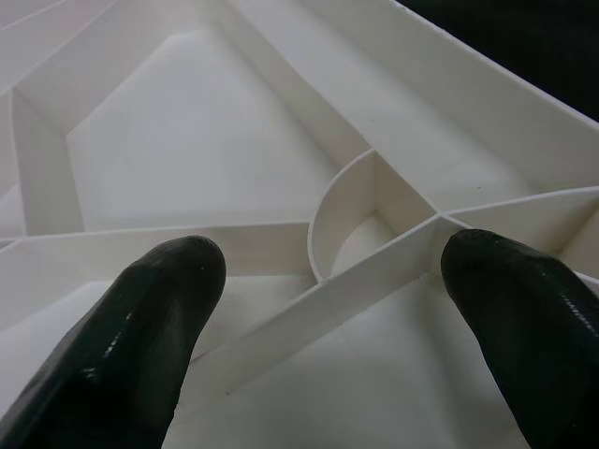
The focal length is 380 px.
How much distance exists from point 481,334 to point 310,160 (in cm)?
9.5

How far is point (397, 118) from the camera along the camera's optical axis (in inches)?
6.04

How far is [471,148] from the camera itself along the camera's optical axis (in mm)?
139

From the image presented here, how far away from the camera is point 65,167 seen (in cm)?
17.5

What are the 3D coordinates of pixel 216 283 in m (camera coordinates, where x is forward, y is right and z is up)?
(0.091, -0.020, -0.015)

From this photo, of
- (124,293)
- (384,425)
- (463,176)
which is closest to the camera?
(124,293)

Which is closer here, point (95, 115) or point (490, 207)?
point (490, 207)

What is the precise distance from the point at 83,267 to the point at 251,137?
8.4 centimetres

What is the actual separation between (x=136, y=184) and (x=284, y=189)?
0.07 meters

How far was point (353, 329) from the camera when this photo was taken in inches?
4.39

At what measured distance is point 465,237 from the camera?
0.297 feet

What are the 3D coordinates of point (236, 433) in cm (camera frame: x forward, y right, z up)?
(10.0, -1.7, -5.6)

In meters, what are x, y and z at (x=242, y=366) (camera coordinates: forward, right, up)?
(0.103, -0.016, -0.039)

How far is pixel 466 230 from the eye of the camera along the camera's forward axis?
0.09 meters

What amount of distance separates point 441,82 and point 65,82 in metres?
0.18

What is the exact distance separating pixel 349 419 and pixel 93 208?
0.437ft

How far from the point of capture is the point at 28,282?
0.416 feet

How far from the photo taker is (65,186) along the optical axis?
166mm

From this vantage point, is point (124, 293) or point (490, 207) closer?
point (124, 293)

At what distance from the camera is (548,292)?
64 mm

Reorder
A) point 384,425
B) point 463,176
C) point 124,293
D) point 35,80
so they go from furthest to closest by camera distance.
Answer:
point 35,80, point 463,176, point 384,425, point 124,293

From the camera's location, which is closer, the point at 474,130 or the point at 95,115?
the point at 474,130
